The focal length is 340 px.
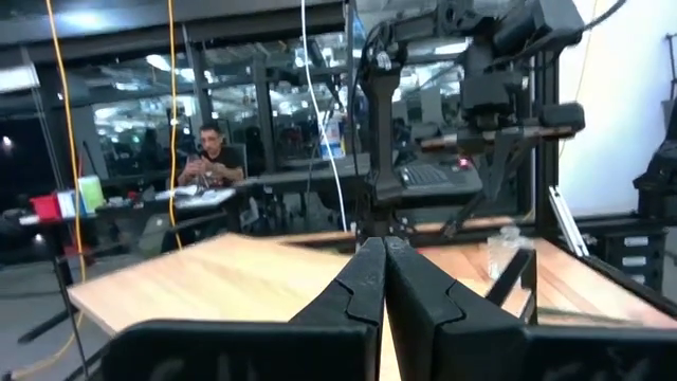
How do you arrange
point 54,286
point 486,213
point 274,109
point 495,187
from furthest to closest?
point 54,286, point 274,109, point 486,213, point 495,187

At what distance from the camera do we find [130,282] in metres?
0.37

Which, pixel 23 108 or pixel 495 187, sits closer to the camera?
pixel 495 187

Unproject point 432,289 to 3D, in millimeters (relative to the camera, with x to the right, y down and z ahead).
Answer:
(18, 19, 69)

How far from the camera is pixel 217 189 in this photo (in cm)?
247.7

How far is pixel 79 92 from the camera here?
3420mm

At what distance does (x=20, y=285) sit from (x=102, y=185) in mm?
1683

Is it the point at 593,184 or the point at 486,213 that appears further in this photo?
the point at 593,184

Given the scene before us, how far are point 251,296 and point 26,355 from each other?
2649 mm

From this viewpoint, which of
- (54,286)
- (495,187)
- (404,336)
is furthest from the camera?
(54,286)

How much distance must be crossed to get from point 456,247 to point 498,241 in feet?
0.64

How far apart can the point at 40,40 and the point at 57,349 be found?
9.236ft

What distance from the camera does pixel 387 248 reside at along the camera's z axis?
0.09 metres

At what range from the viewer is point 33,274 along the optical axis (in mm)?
3445

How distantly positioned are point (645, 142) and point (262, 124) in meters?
2.85

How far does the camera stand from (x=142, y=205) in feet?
6.98

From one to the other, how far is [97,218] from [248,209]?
0.98 meters

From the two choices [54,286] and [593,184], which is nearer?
[593,184]

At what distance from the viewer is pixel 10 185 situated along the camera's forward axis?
3.29m

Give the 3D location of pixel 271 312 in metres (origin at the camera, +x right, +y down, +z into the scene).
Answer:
(-0.055, 0.094, 0.272)

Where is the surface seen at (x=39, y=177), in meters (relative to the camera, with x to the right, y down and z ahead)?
(-2.994, -0.171, 3.361)

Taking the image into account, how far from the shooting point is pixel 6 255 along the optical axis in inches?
133.92

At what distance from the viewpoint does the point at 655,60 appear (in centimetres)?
238.1
